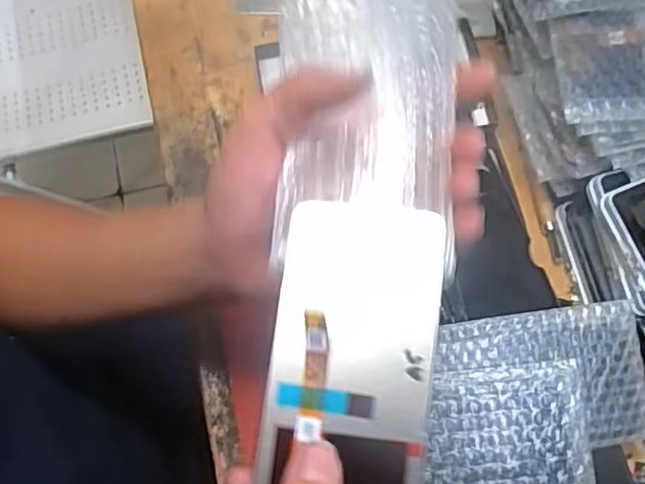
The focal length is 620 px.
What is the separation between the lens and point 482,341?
39.4 centimetres

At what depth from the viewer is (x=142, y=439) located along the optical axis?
0.499 m

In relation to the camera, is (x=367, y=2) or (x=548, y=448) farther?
(x=548, y=448)

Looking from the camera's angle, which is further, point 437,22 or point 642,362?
point 642,362

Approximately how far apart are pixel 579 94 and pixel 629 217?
3.39 inches

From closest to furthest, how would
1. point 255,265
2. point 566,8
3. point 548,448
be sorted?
point 255,265 → point 548,448 → point 566,8

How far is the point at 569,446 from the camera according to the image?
1.236 ft

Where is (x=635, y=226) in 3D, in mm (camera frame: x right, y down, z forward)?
(203, -10, 403)

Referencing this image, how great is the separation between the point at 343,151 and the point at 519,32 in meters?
0.261

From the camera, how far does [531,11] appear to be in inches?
16.99

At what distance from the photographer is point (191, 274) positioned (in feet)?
1.079

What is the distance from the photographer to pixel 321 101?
0.288 m

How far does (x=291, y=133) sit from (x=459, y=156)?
7.7cm

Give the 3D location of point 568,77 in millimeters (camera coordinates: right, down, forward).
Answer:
(160, -106, 414)

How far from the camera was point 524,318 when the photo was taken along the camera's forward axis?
0.396 meters

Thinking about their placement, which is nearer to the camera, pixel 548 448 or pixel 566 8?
pixel 548 448

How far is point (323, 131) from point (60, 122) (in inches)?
25.20

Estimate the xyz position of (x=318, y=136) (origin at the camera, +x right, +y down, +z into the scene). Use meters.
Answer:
(-0.001, -0.048, 0.292)

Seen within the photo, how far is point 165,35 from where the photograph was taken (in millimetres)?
532

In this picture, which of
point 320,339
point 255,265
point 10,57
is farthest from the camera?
point 10,57

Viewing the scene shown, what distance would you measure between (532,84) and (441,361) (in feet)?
0.699

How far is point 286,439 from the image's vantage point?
265 mm

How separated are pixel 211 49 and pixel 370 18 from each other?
249 mm
